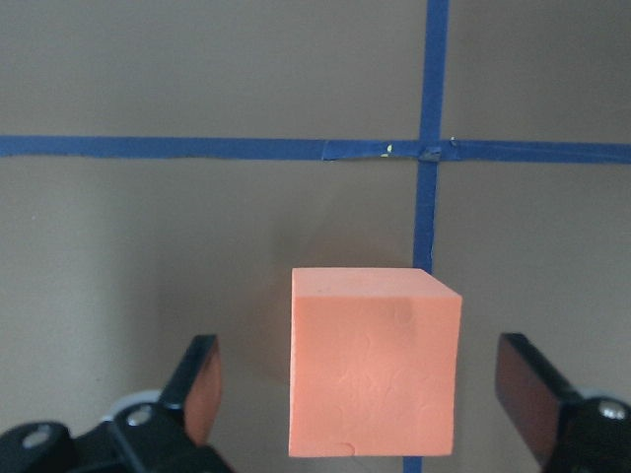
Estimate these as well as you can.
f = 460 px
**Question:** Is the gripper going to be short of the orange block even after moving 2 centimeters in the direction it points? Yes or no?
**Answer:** No

